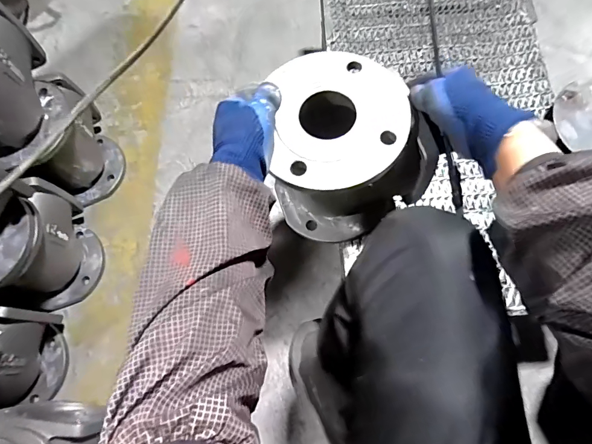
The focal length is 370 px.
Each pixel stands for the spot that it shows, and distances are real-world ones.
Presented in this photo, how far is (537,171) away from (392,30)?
0.543m

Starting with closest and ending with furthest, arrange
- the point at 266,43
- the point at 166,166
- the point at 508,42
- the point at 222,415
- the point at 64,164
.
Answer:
the point at 222,415
the point at 508,42
the point at 64,164
the point at 166,166
the point at 266,43

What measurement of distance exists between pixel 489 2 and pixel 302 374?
2.588 ft

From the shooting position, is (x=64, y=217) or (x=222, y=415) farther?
(x=64, y=217)

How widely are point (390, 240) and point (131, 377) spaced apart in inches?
8.70

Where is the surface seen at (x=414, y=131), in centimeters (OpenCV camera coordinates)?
(13.4, -10.2, 41.2)

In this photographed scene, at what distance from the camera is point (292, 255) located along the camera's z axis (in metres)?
0.792

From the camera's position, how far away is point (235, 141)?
345 mm

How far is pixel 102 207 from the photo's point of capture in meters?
0.829

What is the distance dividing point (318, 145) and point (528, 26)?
0.568m

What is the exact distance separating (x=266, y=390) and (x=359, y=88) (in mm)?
550

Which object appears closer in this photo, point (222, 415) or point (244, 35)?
point (222, 415)

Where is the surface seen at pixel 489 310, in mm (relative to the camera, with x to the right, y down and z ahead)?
(158, 73, 291)

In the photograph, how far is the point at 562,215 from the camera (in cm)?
22.7

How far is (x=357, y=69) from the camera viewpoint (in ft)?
1.427

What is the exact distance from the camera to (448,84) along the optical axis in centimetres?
34.8

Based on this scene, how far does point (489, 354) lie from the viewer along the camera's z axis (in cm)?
28.6

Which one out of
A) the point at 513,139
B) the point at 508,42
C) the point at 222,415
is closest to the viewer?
the point at 222,415

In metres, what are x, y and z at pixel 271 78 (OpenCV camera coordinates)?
(-0.027, -0.168, 0.435)

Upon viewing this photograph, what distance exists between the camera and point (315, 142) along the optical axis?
15.84 inches

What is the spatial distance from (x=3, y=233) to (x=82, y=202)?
23.7 cm

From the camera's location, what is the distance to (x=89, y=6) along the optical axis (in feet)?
3.409

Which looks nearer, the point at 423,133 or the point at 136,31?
the point at 423,133
